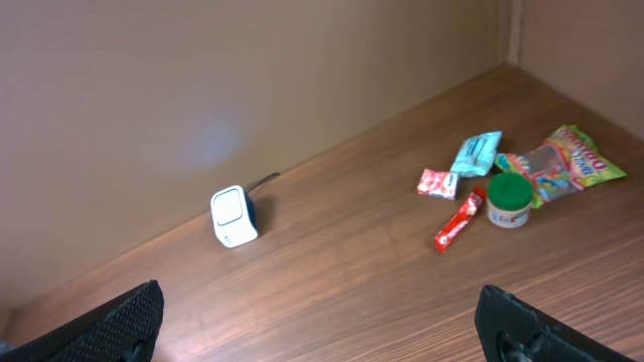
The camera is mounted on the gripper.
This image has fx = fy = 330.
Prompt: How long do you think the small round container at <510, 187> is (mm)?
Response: Around 96 millimeters.

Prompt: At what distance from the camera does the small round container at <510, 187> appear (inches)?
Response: Around 21.6 inches.

